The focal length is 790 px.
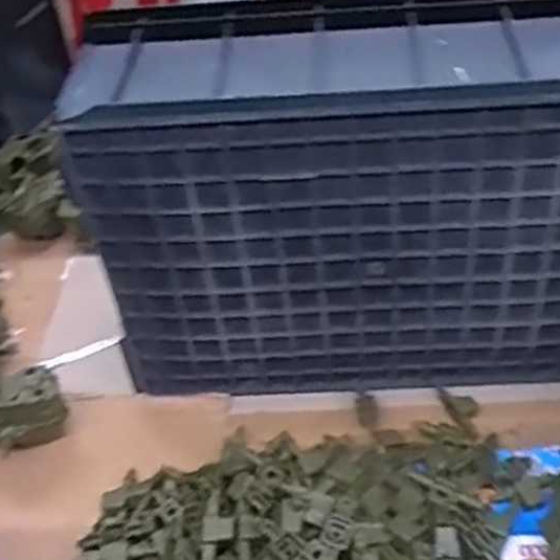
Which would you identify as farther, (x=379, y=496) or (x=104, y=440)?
(x=104, y=440)

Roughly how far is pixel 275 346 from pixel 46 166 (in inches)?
18.77

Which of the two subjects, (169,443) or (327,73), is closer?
(327,73)

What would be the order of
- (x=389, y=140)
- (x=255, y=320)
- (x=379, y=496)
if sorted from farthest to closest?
(x=255, y=320) > (x=379, y=496) > (x=389, y=140)

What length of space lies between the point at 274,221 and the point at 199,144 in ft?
0.292

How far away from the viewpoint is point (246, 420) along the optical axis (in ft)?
2.634

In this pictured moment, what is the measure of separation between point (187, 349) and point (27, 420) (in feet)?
0.539

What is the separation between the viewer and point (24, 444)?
79.4 centimetres

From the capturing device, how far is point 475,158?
605mm

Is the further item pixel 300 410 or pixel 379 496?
pixel 300 410

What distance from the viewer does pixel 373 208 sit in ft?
2.129

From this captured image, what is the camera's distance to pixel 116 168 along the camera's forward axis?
642 millimetres

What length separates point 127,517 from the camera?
0.711m

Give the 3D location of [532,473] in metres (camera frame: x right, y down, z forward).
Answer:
(0.233, 0.179, 0.721)

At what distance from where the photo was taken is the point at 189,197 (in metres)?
0.652

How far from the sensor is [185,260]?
2.288 feet

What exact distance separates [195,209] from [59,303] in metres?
0.396

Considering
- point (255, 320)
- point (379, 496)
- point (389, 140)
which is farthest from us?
point (255, 320)

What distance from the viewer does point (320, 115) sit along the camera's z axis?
0.603m

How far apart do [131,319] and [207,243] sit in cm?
12.5

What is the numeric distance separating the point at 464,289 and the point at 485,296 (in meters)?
0.021

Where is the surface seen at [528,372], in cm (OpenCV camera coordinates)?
(25.3, 9.4, 79.3)

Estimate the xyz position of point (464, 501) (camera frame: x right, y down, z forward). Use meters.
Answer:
(0.156, 0.188, 0.663)
